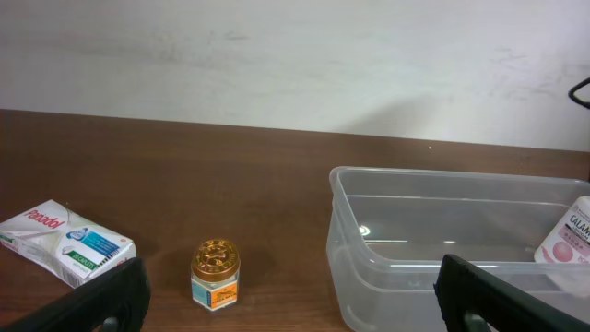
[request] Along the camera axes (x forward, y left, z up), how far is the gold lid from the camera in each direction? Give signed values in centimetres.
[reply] (24.5, 6.6, -7.6)
